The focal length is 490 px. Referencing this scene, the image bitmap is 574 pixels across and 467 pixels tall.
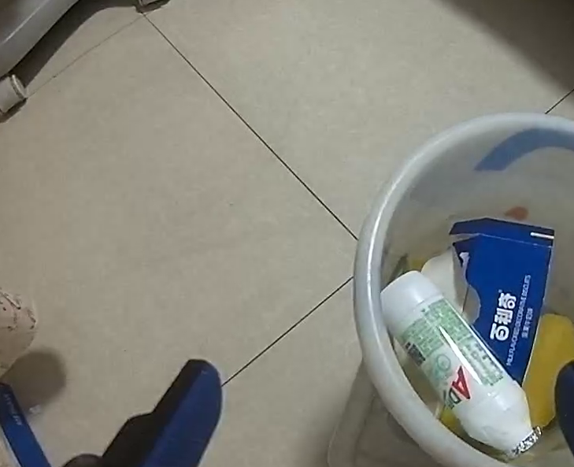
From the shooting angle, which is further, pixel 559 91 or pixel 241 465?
pixel 559 91

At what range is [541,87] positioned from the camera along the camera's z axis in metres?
0.594

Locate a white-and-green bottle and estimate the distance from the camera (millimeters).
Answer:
[446,352], 228 millimeters

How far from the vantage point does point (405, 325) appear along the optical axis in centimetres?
24.5

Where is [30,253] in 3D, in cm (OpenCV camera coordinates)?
(-35.2, 2.4, 59.3)

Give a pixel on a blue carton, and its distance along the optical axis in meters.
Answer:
[509, 297], 0.249 meters

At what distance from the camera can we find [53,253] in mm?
586

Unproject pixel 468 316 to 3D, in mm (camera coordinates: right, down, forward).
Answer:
(100, 47, 255)

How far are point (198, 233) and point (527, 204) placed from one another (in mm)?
385

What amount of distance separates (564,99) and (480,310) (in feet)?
1.602

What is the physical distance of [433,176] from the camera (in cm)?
22.7

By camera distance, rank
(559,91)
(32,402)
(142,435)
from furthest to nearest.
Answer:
(559,91) > (32,402) > (142,435)

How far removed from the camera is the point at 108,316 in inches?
21.23

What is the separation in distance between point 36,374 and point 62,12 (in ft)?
1.894

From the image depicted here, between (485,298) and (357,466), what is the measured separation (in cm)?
16.7

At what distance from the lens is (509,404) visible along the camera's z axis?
208mm

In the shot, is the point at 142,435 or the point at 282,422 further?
the point at 282,422

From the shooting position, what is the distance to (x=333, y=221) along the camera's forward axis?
1.802 feet

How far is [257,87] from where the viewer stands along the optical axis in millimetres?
648
